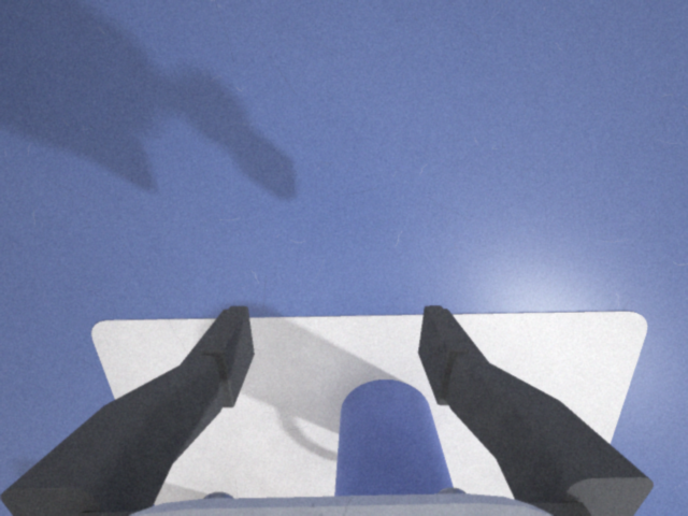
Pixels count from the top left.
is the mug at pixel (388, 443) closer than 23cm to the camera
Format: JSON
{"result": true}
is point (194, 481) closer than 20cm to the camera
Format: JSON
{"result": false}
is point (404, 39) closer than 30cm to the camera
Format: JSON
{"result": true}
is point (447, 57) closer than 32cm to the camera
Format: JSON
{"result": true}
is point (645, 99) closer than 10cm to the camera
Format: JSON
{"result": false}
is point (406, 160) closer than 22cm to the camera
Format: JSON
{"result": true}
